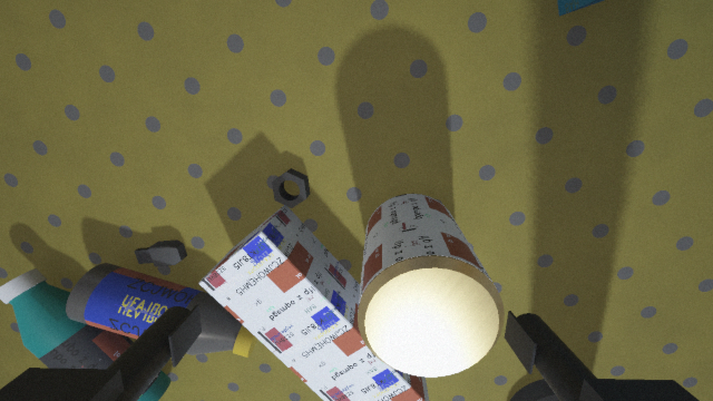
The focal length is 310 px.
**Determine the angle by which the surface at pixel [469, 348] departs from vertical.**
around 90 deg

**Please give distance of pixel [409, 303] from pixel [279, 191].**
around 13.7 cm

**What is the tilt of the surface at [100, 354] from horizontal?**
around 64 deg

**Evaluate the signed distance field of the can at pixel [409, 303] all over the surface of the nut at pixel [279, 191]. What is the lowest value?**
around 5.2 cm

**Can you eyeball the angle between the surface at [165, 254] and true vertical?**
around 88 deg

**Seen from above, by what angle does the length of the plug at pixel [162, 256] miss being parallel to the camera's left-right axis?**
around 7 deg

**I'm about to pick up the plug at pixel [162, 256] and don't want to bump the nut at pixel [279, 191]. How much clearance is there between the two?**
around 10.1 cm

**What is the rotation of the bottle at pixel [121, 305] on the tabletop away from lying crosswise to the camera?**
around 17 deg

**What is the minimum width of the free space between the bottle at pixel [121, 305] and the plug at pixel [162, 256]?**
around 0.8 cm

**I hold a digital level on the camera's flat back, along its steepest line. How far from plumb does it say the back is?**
around 71 deg

